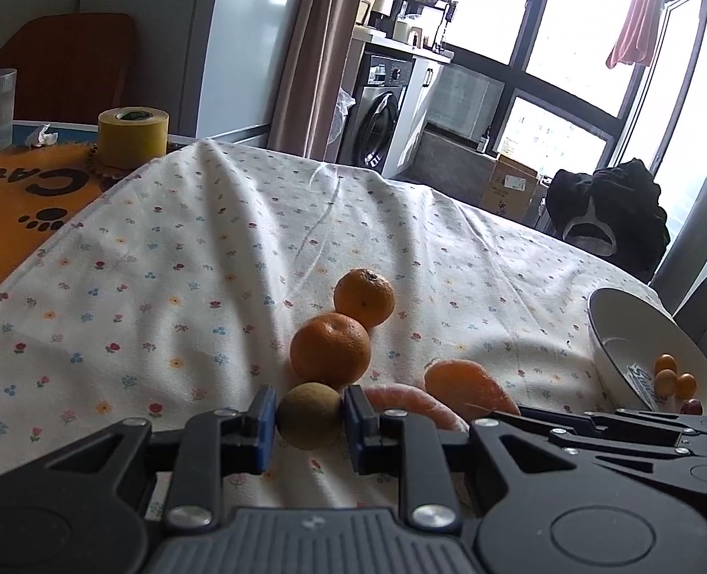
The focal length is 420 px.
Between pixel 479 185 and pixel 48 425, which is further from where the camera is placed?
pixel 479 185

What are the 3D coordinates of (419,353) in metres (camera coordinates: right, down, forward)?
(0.043, 0.042, 0.264)

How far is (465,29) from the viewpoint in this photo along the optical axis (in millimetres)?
2379

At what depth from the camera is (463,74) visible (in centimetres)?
252.9

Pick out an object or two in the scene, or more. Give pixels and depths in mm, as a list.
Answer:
- flowered tablecloth (182, 280): 256 mm
- small brownish-green round fruit (308, 415): 132 mm

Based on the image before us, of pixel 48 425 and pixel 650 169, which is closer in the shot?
pixel 48 425

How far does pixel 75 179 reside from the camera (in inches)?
13.18

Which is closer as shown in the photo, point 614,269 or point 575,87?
point 614,269

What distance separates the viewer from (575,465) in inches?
2.84

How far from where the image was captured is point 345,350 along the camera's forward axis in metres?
0.209

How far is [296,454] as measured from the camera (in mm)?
181

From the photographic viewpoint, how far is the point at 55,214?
0.281m

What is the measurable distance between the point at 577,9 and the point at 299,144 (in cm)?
224.6

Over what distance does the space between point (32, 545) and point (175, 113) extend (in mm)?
984

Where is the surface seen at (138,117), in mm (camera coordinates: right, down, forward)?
(-234, -191, 390)

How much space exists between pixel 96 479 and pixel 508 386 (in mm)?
259

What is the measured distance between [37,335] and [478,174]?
276.1 centimetres

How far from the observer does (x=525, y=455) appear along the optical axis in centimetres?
8.4
